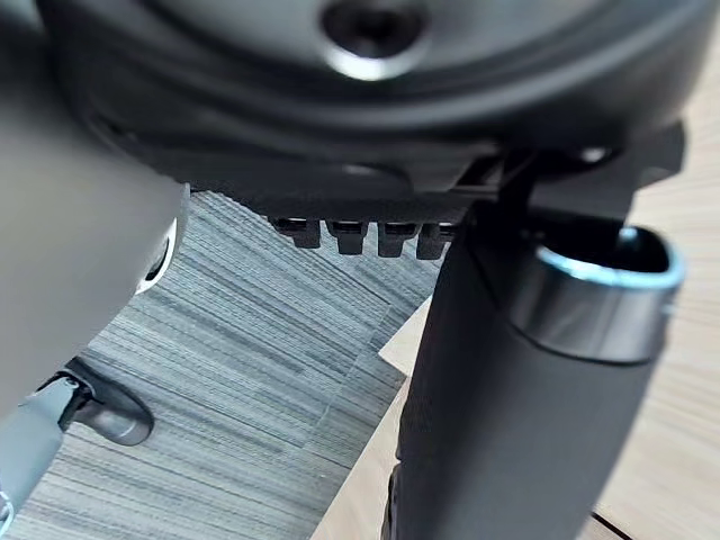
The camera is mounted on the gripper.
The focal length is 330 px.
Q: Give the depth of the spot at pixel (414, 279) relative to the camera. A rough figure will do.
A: 66 centimetres, roughly.
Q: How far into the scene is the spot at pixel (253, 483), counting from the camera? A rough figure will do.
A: Approximately 61 centimetres.
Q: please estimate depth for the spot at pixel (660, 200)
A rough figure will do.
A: That's 44 centimetres.
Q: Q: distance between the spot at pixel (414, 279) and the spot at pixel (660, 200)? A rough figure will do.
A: I'd say 38 centimetres.
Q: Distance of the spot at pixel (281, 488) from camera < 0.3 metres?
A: no
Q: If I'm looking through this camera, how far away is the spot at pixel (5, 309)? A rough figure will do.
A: Depth: 8 centimetres.
